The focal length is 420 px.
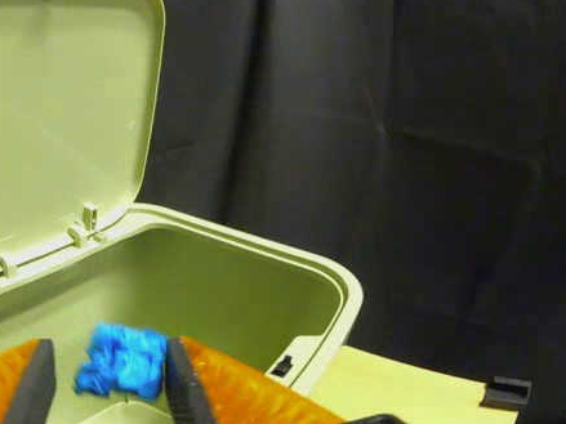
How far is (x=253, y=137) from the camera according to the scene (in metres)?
0.805

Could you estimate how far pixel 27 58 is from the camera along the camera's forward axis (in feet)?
0.506

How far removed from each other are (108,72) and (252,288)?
17.5 cm

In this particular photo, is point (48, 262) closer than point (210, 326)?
Yes

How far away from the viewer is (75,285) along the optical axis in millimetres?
250

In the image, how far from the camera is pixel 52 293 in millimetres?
231

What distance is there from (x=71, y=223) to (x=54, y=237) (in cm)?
1.5

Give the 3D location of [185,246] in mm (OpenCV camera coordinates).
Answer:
(-65, 27, 273)

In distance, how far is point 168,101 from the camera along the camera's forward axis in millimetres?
526

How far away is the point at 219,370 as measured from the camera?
0.403 ft

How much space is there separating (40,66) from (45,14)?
0.030 metres

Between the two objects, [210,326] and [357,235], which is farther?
[357,235]

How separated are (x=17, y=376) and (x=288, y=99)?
0.761 meters

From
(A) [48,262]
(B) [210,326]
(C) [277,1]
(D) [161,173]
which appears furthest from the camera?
(C) [277,1]

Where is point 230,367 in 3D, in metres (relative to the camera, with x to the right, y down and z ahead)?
(-0.012, 0.057, 0.125)

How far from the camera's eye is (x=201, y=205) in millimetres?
712

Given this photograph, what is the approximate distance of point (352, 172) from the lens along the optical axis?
2.638 ft

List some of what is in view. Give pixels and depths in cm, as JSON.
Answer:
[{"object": "open bin", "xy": [311, 285], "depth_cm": 24.6}]
